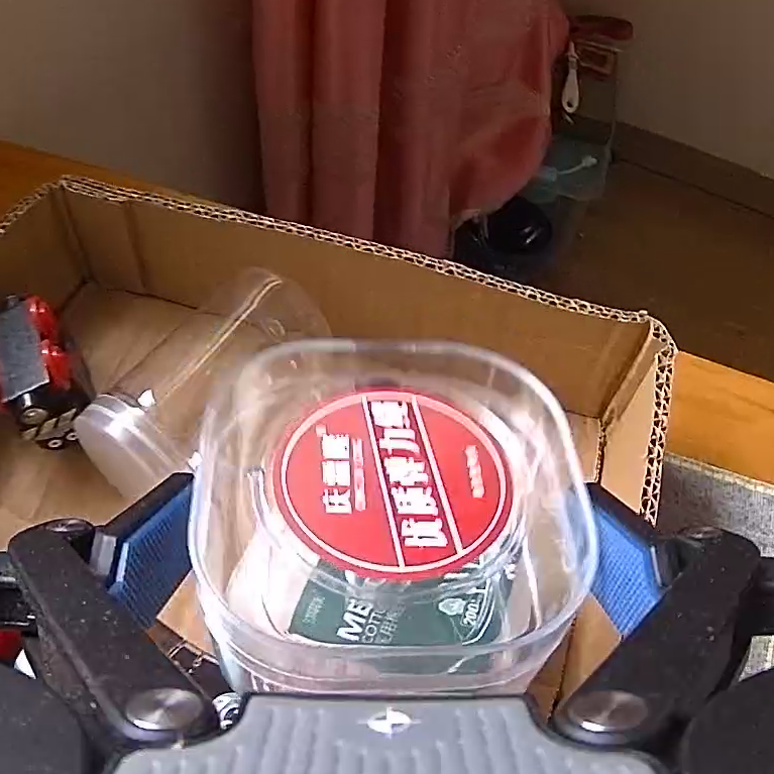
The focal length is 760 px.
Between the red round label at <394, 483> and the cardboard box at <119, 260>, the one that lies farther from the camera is the cardboard box.
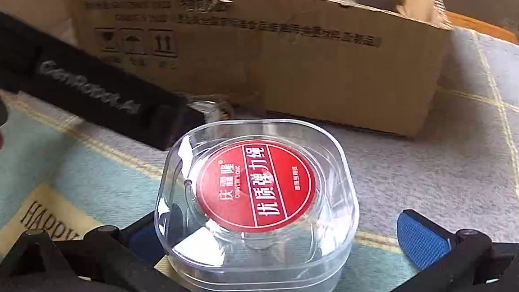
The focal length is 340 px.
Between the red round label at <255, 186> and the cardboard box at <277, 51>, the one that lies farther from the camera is the cardboard box.
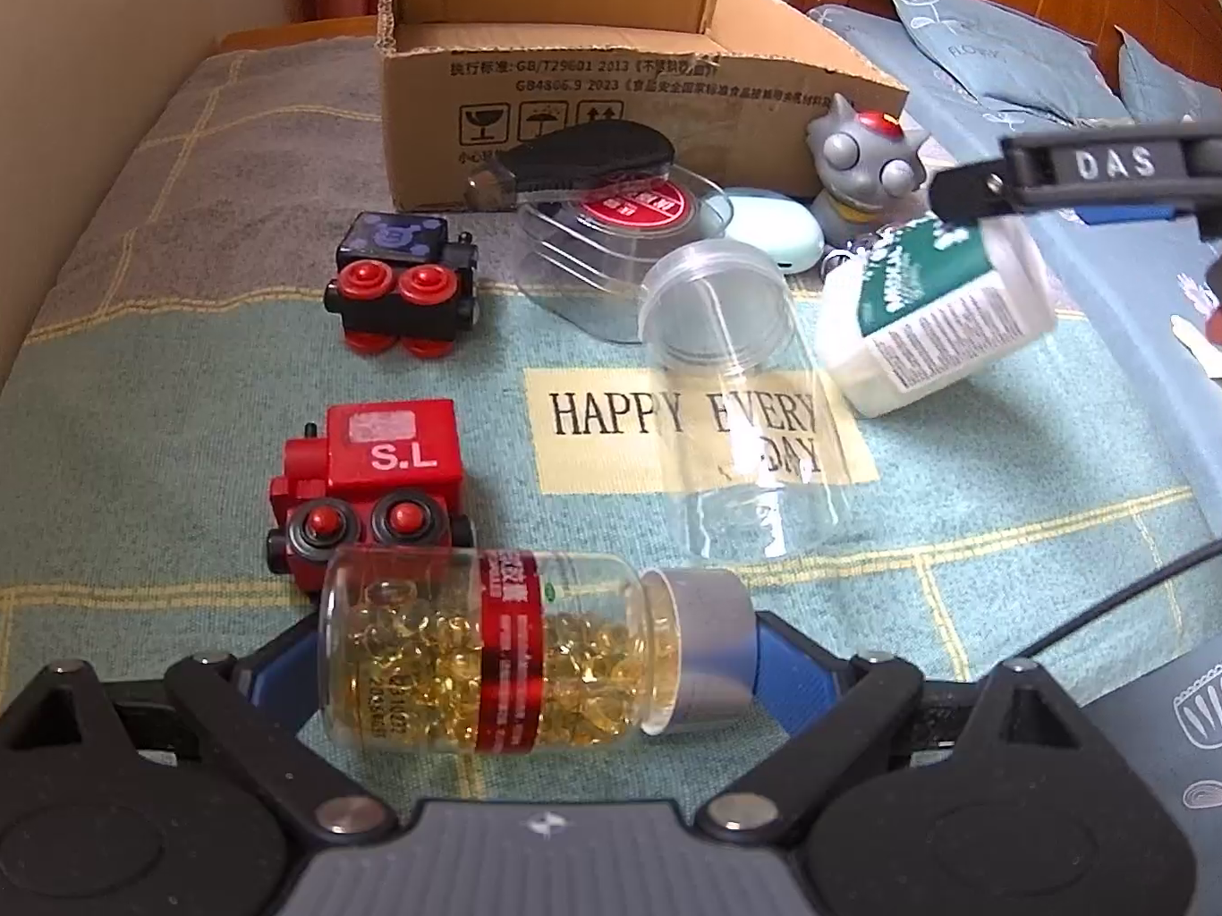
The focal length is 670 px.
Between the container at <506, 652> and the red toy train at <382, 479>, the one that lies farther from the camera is the red toy train.
